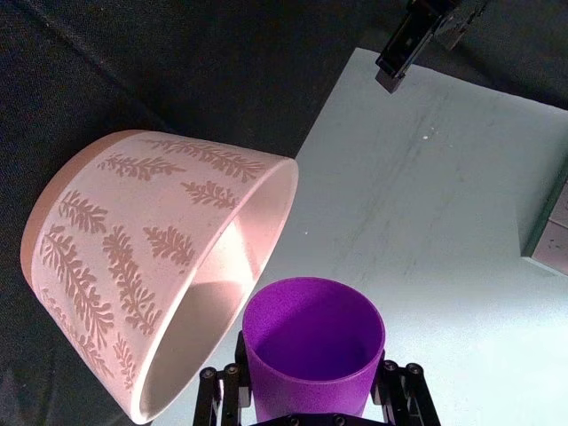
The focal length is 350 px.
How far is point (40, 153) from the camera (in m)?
0.126
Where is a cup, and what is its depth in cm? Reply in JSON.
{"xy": [311, 330], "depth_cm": 16.1}
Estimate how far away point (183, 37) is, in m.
0.166
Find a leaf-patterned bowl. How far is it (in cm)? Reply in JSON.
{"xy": [132, 231], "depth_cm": 11.7}
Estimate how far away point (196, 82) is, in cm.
19.5
